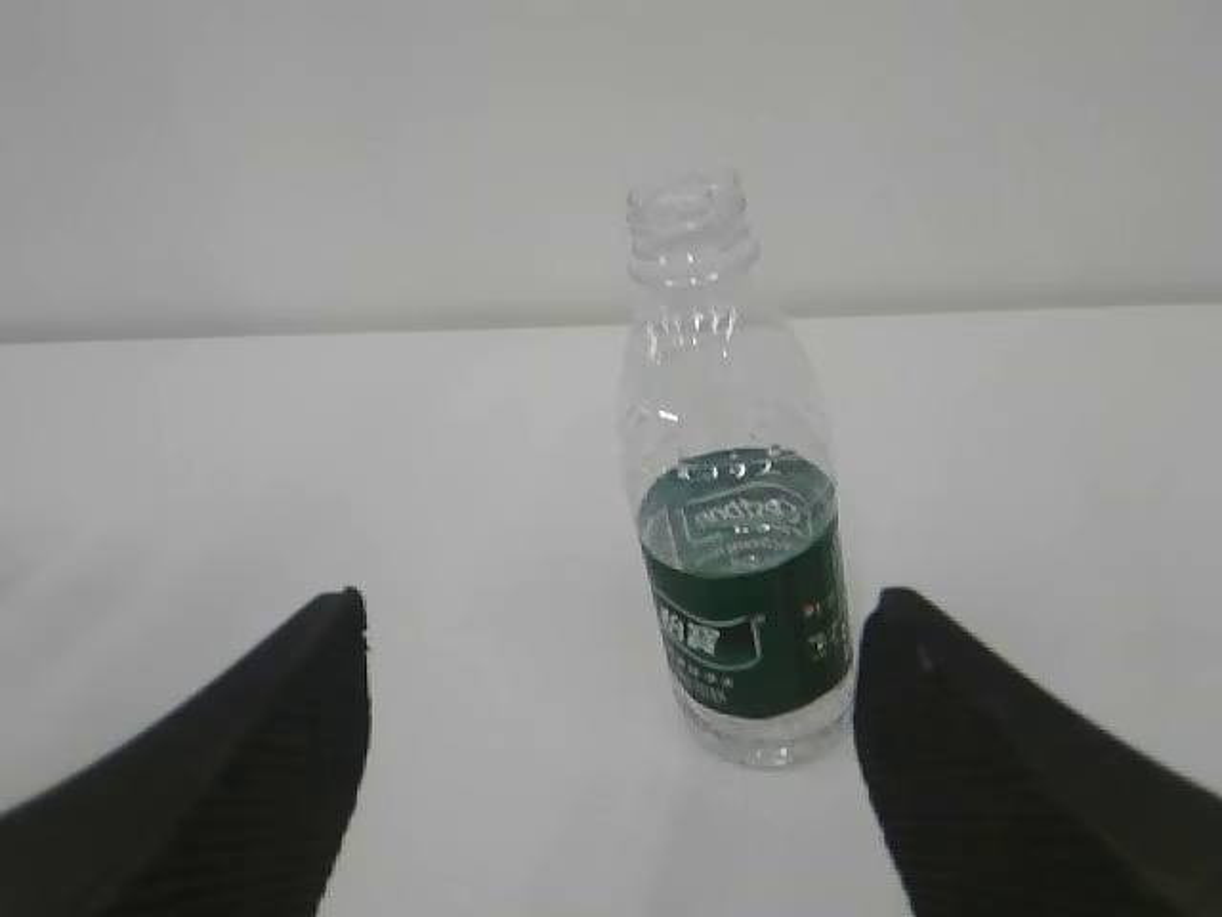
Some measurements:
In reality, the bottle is 5.8 cm wide.
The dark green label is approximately 5.3 cm in width.
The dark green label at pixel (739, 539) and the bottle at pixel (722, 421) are 3.3 cm apart.
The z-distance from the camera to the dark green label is 25.1 cm.
